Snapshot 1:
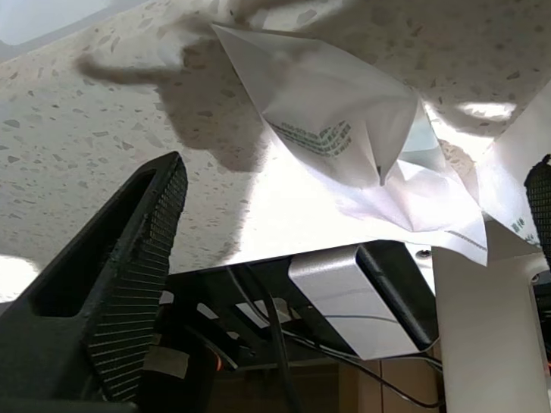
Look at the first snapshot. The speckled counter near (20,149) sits one hundred sixty-eight millimetres from the camera.
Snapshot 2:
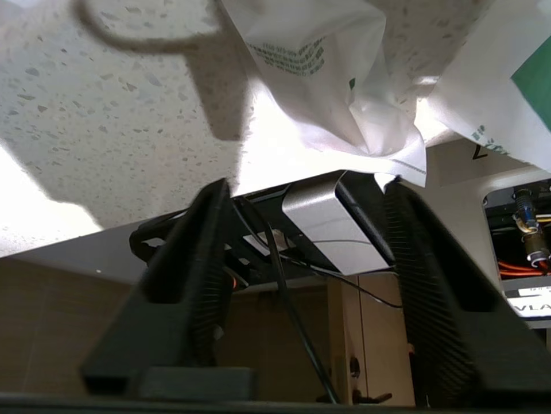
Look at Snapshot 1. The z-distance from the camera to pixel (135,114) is one hundred forty-eight millimetres.
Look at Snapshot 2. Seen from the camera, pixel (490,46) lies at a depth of one hundred ten millimetres.
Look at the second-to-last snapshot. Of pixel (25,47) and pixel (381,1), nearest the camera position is pixel (381,1).
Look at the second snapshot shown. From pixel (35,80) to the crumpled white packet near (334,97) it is one hundred nine millimetres.
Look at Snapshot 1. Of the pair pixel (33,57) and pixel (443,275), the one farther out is pixel (443,275).
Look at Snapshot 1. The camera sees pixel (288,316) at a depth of four hundred four millimetres.
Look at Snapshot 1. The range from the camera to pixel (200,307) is four hundred twenty-seven millimetres.
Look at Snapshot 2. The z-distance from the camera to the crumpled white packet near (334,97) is one hundred ten millimetres.
